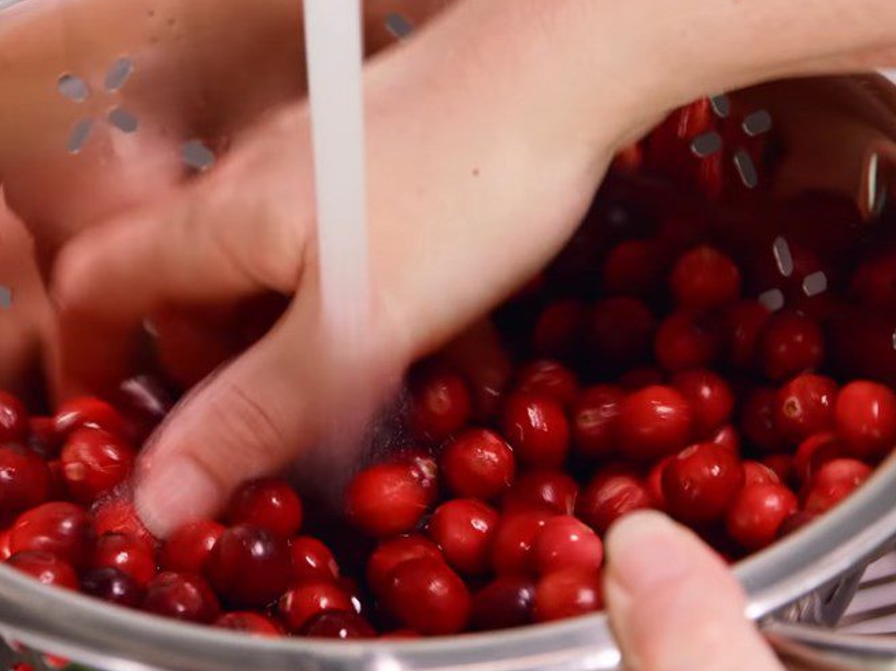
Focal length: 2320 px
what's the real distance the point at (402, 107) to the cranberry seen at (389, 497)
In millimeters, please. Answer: 78 mm
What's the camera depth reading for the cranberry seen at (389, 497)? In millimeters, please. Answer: 462 mm
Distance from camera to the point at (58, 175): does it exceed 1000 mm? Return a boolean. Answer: False
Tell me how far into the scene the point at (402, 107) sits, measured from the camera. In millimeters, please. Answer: 445 mm
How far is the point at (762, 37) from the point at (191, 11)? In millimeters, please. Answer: 116 mm
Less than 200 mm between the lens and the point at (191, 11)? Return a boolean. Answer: False
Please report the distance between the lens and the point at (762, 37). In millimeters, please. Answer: 417 mm
